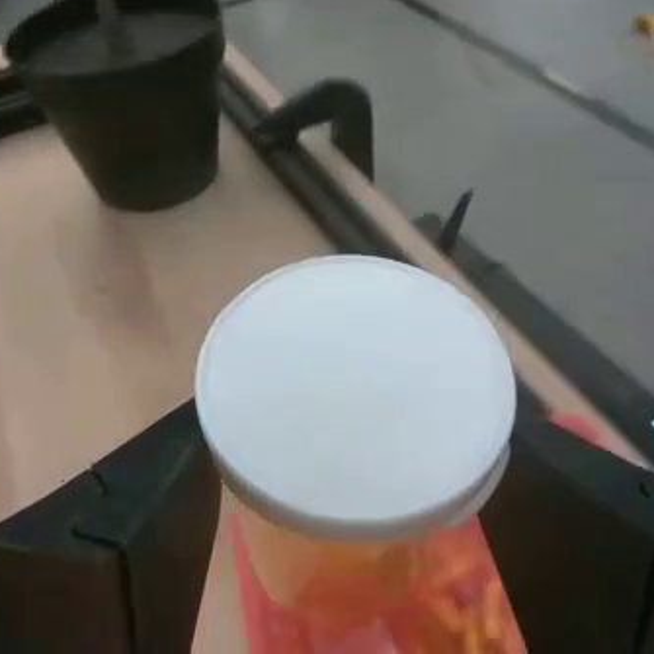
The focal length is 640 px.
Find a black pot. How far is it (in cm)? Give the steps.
Pixel: (133, 108)
Opposite edges: (32, 96), (215, 96)
Size in the image = 215 − 32 = 183 px
Real size ≈ 9.5 cm
Distance = focal length × real size / size in the image = 640 × 9.5 / 183 = 33.2 cm
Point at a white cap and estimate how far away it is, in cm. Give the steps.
Pixel: (358, 391)
Opposite edges: (196, 398), (514, 398)
Size in the image = 514 − 196 = 318 px
Real size ≈ 4.3 cm
Distance = focal length × real size / size in the image = 640 × 4.3 / 318 = 8.7 cm
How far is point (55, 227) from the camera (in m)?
0.385
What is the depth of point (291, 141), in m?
0.389
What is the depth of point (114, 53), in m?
0.345
